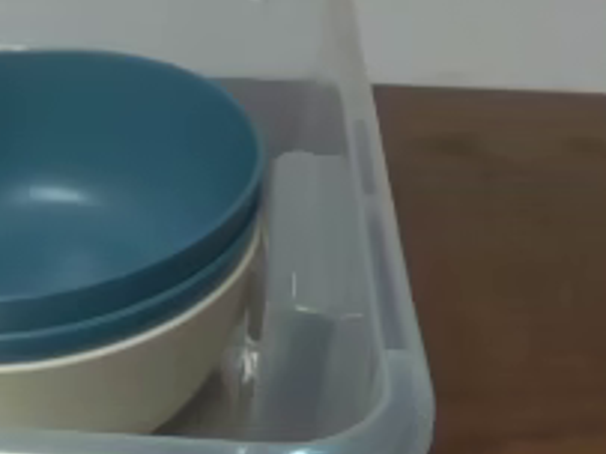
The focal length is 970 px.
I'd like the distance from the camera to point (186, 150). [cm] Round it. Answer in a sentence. It's roughly 35 centimetres from the lens.
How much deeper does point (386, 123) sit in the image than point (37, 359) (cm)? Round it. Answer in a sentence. The gap is 31 centimetres.
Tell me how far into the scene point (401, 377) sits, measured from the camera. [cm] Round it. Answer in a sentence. It's roughly 17 centimetres from the lens.
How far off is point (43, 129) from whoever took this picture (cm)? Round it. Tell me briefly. Maybe 37 centimetres.
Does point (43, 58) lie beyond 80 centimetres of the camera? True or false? false
